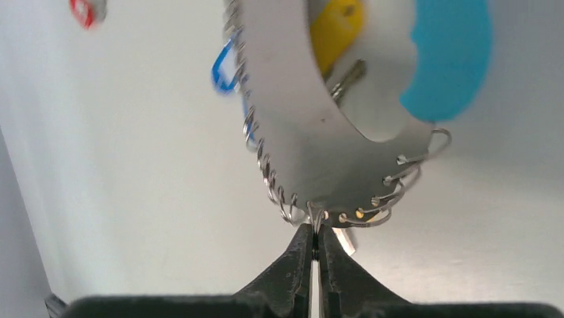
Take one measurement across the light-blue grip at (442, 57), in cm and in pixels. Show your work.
Real span: about 3.0 cm
Edge pixels: (417, 54), (487, 65)
Span in pixels = sqrt((487 - 417)^2 + (65 - 54)^2) = 71 px
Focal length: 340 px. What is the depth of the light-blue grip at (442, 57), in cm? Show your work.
Depth = focal length * real span / span in pixels = 340 * 3.0 / 71 = 14.4 cm
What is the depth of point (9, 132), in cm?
59.7
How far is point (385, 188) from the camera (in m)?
0.158
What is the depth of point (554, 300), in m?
0.146
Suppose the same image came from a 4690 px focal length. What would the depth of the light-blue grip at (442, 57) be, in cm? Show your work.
Depth = focal length * real span / span in pixels = 4690 * 3.0 / 71 = 198.2 cm
